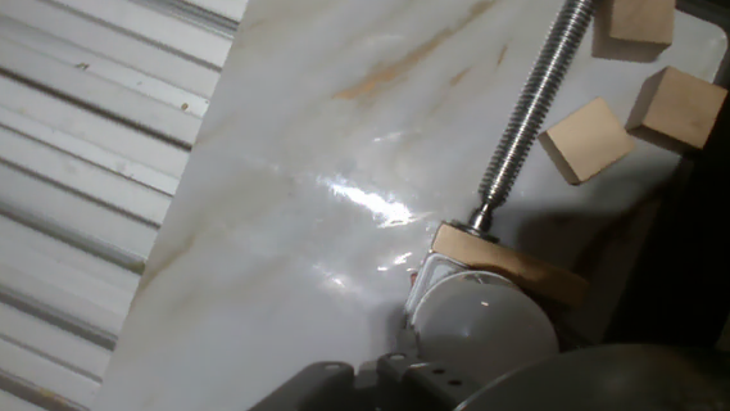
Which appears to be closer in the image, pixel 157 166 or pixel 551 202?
pixel 551 202

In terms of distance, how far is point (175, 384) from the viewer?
0.32m

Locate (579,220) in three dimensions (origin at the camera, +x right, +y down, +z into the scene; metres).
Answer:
(0.111, 0.008, 0.297)

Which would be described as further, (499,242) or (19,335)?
(19,335)

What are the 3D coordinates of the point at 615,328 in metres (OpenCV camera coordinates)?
(0.127, 0.062, 0.292)

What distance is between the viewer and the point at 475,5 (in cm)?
30.3

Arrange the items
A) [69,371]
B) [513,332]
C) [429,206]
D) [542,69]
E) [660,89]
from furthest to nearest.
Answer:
[69,371]
[429,206]
[542,69]
[660,89]
[513,332]

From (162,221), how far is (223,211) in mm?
36

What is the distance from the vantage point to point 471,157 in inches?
11.92

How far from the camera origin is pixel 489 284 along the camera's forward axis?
20.6 centimetres

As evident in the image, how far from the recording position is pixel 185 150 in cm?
32.3

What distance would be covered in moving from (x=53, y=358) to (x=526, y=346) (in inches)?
10.57

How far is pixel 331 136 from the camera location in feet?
1.02

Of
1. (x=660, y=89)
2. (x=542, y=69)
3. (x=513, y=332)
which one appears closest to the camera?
(x=513, y=332)

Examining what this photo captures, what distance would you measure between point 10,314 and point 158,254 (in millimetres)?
93

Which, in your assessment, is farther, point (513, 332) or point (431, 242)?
point (431, 242)

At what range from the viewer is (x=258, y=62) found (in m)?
0.32

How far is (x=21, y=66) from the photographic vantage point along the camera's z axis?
333mm

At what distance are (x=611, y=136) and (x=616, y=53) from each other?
0.05m

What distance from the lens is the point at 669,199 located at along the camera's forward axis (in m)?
0.29

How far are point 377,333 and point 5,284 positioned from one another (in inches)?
8.33

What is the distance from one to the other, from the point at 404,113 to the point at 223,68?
10.2cm

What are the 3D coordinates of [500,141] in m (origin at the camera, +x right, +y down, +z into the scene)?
(0.068, -0.032, 0.289)
